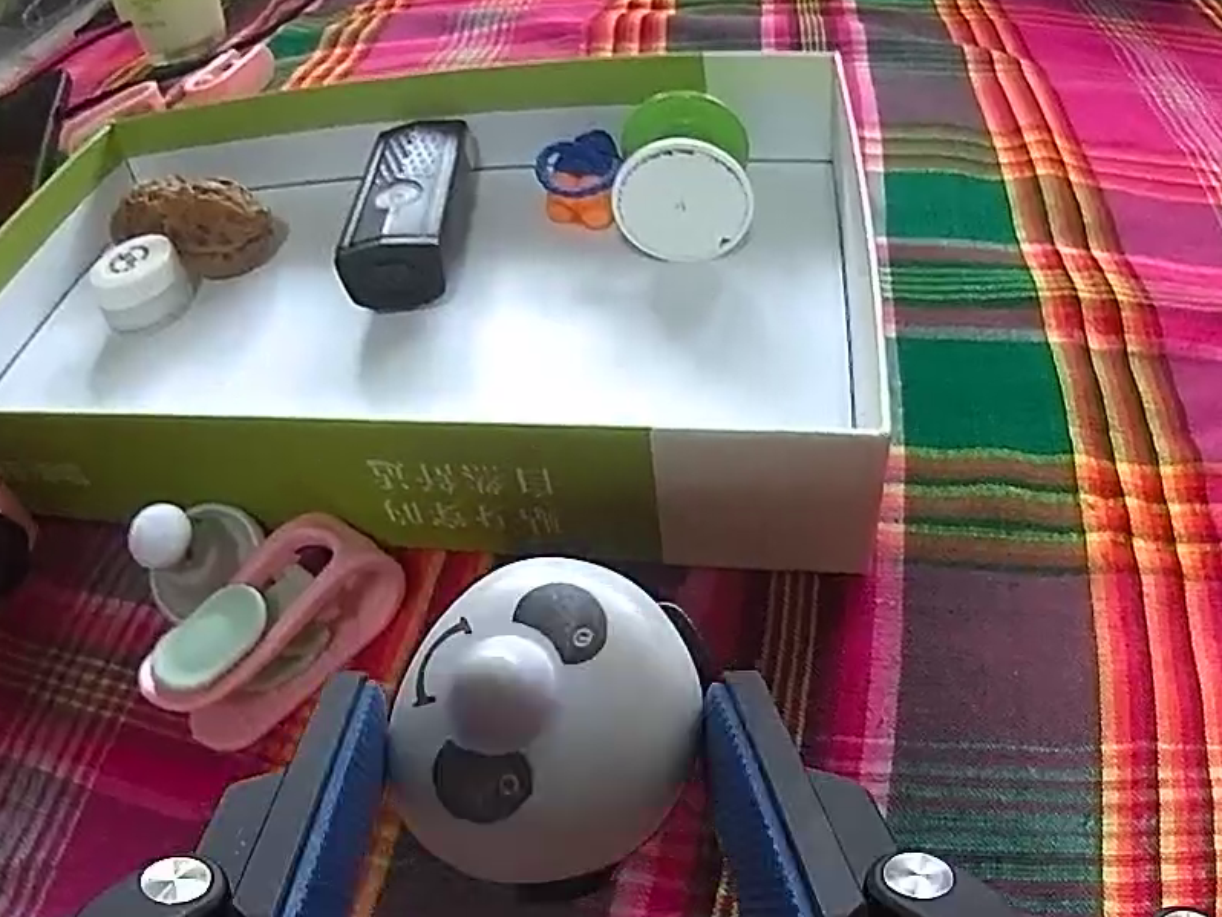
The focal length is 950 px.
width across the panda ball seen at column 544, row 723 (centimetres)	3.9
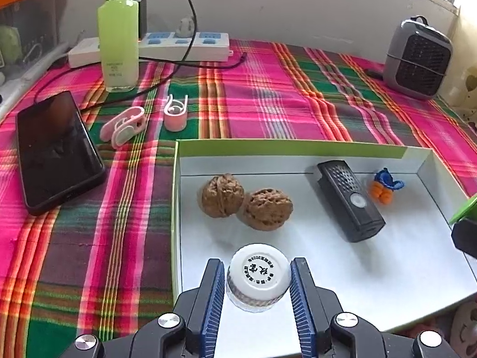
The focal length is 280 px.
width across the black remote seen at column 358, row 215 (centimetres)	2.6
